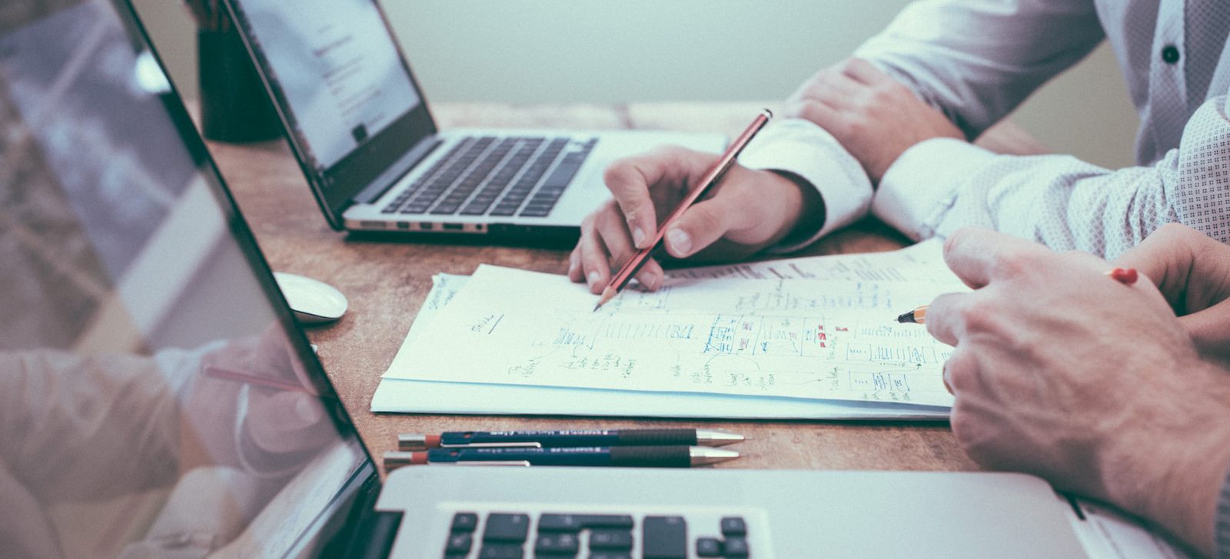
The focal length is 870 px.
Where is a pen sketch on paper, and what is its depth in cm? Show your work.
Position in the image: (690, 335)
Edge pixels: (415, 335), (946, 345)
Size in the image = √((946 − 415)² + (345 − 335)²) = 531 px
Physical size ≈ 25.3 cm
Distance = focal length × physical size / size in the image = 870 × 25.3 / 531 = 41.5 cm
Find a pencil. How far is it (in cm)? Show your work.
Position in the image: (1111, 273)
Edge pixels: (897, 319), (1138, 273)
Size in the image = √((1138 − 897)² + (319 − 273)²) = 245 px
Physical size ≈ 9.5 cm
Distance = focal length × physical size / size in the image = 870 × 9.5 / 245 = 33.7 cm
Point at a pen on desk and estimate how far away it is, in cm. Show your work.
Position in the image: (566, 458)
Edge pixels: (384, 458), (738, 454)
Size in the image = √((738 − 384)² + (458 − 454)²) = 354 px
Physical size ≈ 13.6 cm
Distance = focal length × physical size / size in the image = 870 × 13.6 / 354 = 33.4 cm
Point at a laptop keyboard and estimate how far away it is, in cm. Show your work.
Position in the image: (495, 178)
Edge pixels: (381, 210), (590, 151)
Size in the image = √((590 − 381)² + (210 − 151)²) = 217 px
Physical size ≈ 15.4 cm
Distance = focal length × physical size / size in the image = 870 × 15.4 / 217 = 61.7 cm
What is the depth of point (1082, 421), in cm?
31.6
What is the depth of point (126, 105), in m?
0.266
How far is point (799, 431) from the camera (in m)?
0.362
